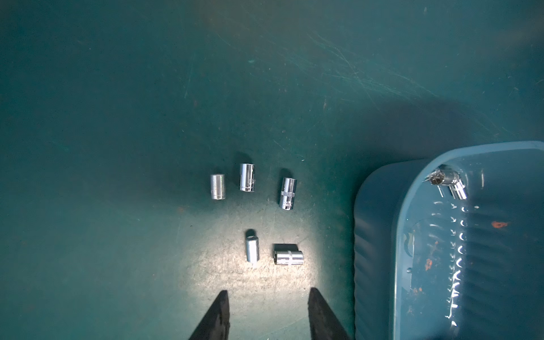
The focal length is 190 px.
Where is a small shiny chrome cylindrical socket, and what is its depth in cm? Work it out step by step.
Location: (246, 168)
Edges: (246, 191), (247, 163)
Size in the image = sqrt((247 - 246)^2 + (191 - 163)^2) = 28 px
True size ≈ 2.1 cm
Distance from the camera = focal length * true size / size in the image = 190 * 2.1 / 28 = 14.2 cm
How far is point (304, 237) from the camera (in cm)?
17.8
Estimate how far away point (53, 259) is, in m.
0.139
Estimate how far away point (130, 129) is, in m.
0.139
